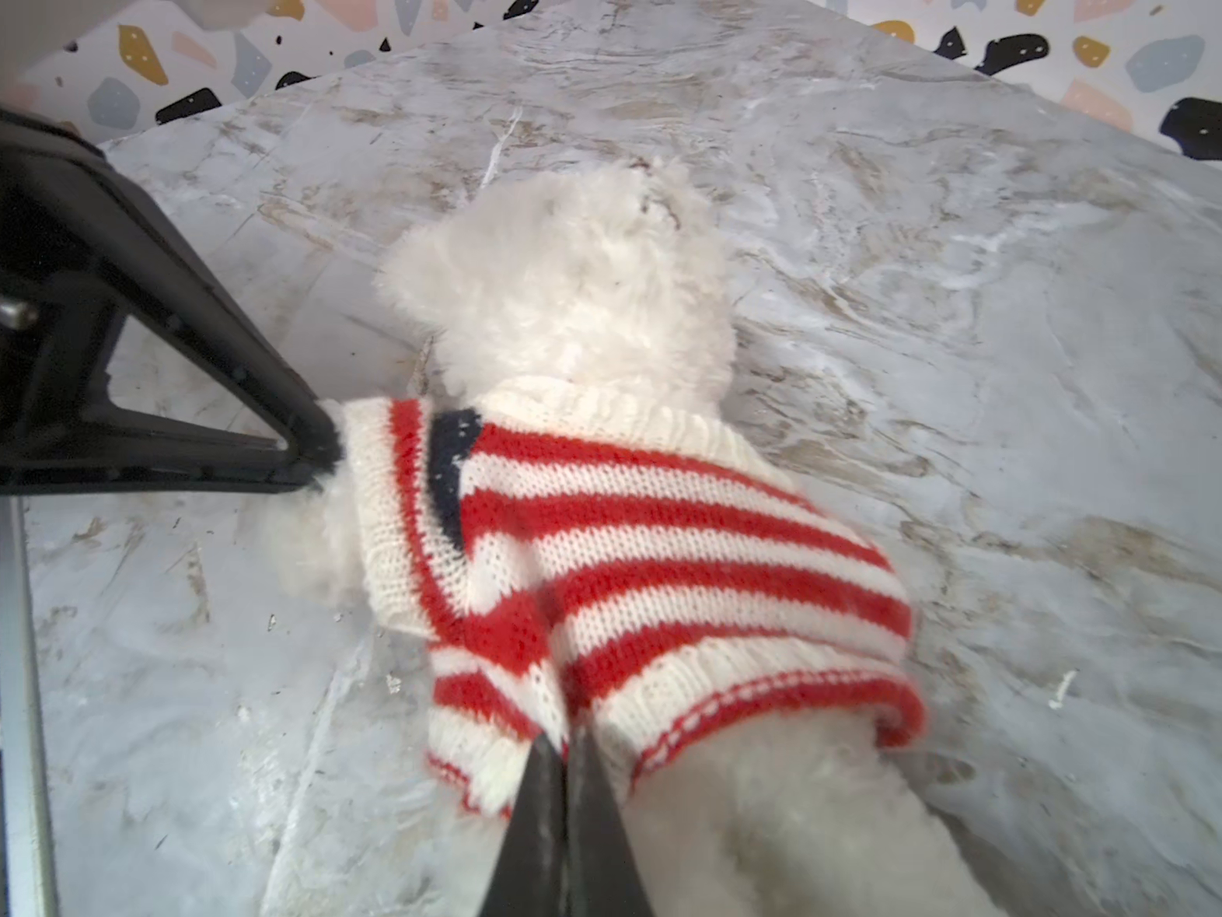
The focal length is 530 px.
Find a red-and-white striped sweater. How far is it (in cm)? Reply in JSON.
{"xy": [619, 575], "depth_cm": 10.7}
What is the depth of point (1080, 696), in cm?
18.4
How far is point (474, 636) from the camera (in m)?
0.106
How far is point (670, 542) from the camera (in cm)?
11.2
